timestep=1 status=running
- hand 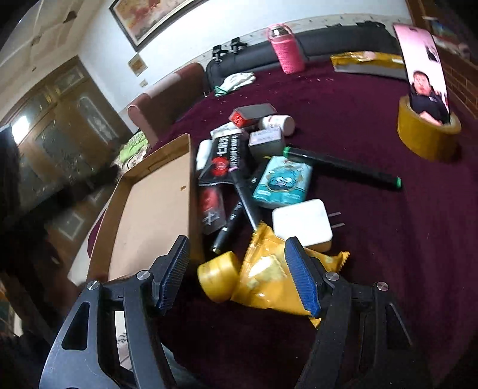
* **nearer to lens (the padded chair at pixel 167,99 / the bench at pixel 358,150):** the bench
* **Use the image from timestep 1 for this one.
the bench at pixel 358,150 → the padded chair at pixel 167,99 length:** 161.8 centimetres
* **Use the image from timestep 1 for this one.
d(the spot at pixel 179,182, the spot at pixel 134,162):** 183.8 centimetres
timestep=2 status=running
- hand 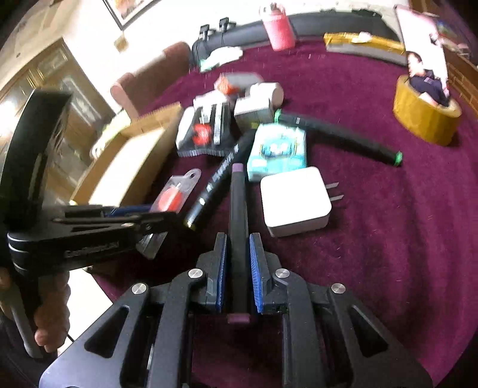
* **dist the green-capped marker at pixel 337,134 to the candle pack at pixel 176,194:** 17.4 centimetres
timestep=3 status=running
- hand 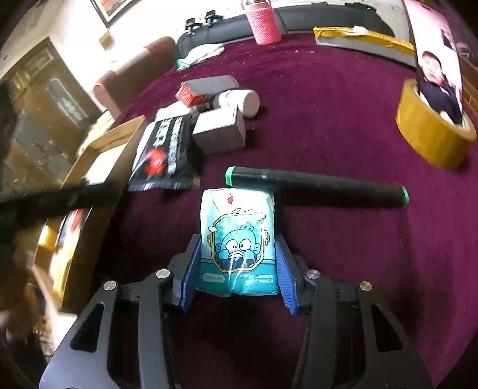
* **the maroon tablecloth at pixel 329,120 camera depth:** 17.5 centimetres
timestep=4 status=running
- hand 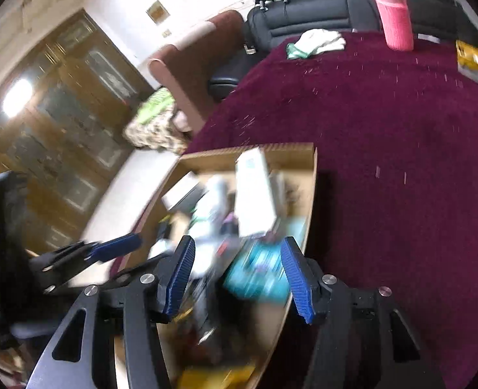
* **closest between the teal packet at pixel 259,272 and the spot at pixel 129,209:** the teal packet at pixel 259,272
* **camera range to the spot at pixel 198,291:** 14.1 centimetres
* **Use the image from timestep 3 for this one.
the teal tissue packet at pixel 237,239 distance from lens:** 11.2 centimetres
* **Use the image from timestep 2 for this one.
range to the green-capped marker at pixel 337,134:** 15.9 centimetres
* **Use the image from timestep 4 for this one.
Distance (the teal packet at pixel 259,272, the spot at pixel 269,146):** 18.4 centimetres
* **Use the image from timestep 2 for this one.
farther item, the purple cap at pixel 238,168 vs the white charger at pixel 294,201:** the purple cap
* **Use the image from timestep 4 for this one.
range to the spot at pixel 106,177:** 249.3 centimetres
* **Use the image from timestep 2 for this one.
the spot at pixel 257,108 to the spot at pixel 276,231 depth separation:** 7.2 centimetres
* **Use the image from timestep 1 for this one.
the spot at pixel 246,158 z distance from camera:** 24.7 centimetres
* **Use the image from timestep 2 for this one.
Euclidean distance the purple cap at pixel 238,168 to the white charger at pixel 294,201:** 7.1 centimetres
